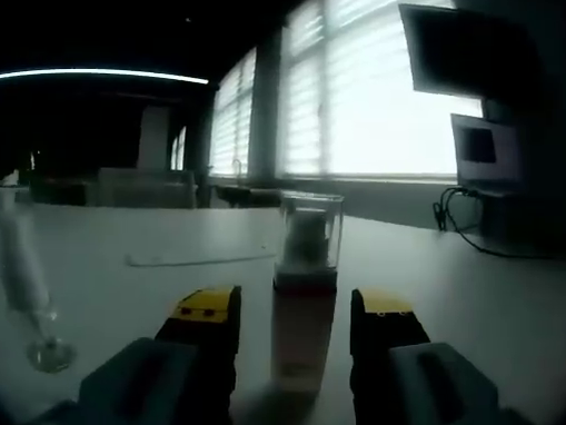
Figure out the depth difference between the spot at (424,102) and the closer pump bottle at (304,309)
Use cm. 87.7
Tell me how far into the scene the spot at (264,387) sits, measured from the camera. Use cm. 11.8
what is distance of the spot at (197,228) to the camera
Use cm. 56.5
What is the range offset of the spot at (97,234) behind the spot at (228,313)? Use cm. 30.2
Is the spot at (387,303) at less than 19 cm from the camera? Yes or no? Yes
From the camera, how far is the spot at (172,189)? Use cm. 94.3
